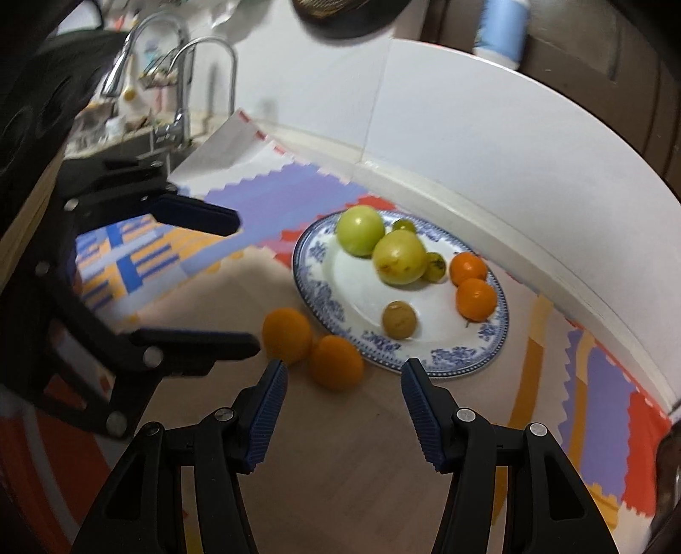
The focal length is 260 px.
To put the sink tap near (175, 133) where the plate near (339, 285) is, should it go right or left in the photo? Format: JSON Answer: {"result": "right"}
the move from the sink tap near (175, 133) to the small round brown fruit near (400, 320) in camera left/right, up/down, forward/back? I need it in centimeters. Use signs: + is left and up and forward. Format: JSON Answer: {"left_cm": -46.1, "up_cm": -41.7, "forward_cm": -27.6}
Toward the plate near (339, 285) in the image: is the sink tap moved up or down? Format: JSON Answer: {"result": "down"}
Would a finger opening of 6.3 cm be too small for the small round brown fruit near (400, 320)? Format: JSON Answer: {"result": false}
